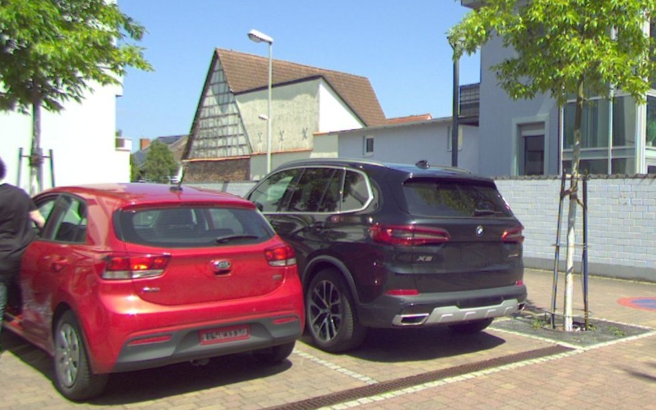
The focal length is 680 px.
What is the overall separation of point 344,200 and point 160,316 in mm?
2196

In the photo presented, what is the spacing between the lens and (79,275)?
5022 millimetres

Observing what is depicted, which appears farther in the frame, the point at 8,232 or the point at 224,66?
the point at 224,66

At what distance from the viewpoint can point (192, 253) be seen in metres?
5.03

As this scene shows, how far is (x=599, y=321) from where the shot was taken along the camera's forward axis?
7679 mm

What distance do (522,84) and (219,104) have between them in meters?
45.2

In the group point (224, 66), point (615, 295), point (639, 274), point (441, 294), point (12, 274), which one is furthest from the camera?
point (224, 66)

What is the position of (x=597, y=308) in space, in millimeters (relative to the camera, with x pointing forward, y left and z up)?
(8648, -3579, -1335)

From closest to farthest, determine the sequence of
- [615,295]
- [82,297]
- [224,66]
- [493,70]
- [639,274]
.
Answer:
[82,297] → [493,70] → [615,295] → [639,274] → [224,66]

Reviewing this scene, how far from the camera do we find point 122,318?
15.7 ft

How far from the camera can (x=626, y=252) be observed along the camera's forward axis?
40.0ft

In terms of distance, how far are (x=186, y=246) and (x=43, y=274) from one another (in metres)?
1.65

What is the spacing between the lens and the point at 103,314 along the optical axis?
483 cm

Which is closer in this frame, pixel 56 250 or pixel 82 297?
pixel 82 297

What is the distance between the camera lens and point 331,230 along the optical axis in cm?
652

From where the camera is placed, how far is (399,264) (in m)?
5.78

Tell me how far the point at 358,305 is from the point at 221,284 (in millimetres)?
1426

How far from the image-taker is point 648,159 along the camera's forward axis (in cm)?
1362

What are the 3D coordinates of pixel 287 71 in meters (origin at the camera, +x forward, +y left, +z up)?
(54.62, 2.95, 10.00)

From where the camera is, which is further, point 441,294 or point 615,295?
point 615,295

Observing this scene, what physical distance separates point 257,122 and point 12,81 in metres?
38.0

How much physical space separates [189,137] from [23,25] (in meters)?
47.0

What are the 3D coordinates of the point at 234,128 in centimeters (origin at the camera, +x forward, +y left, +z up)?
(4966, 630, 515)
